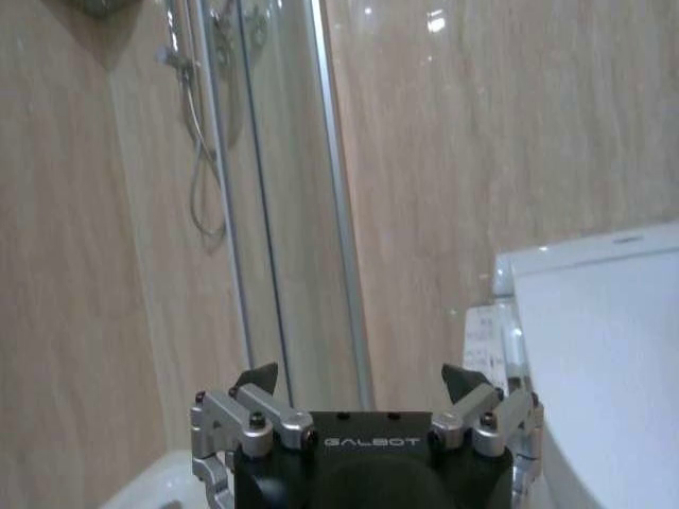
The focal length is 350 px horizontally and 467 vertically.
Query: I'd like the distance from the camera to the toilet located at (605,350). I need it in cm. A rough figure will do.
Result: 43
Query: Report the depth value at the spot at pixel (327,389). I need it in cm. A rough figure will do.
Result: 107
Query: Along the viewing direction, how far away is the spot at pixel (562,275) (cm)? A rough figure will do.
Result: 57
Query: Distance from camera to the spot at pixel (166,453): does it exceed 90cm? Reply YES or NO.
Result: YES.
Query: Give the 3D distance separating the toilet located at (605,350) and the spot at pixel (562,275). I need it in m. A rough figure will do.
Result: 0.15
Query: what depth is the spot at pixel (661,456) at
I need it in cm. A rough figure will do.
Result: 32
